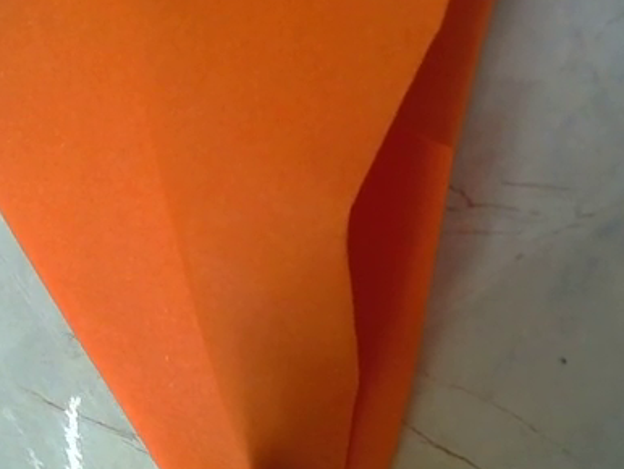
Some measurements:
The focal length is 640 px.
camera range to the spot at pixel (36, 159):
91 millimeters
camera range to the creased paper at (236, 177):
74 millimeters
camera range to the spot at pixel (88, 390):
106 millimeters
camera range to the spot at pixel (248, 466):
89 millimeters
